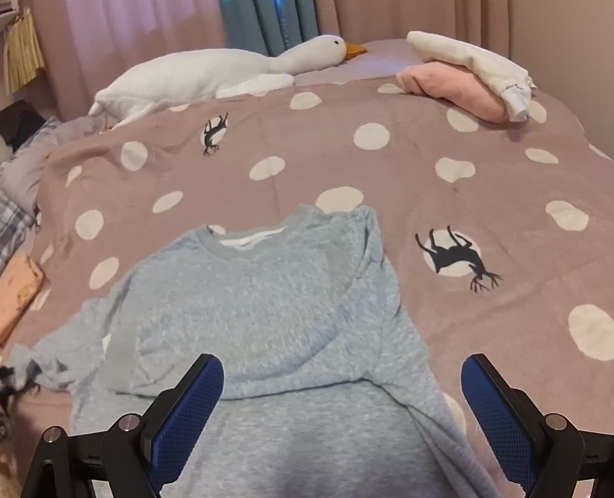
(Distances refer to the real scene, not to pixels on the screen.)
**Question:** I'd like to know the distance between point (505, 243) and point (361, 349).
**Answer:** Roughly 8.7 in in a straight line.

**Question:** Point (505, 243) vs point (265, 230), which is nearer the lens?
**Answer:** Point (505, 243) is closer.

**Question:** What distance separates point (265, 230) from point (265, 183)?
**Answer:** Roughly 5.5 in in a straight line.

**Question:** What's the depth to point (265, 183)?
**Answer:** Maybe 20.8 in.

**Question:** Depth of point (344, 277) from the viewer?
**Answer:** It's roughly 11.9 in from the lens.

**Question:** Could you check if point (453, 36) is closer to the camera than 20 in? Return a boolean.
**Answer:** false

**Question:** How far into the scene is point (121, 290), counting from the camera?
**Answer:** I'd estimate 15.1 in.

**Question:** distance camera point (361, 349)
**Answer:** Point (361, 349) sits about 9.6 in away.

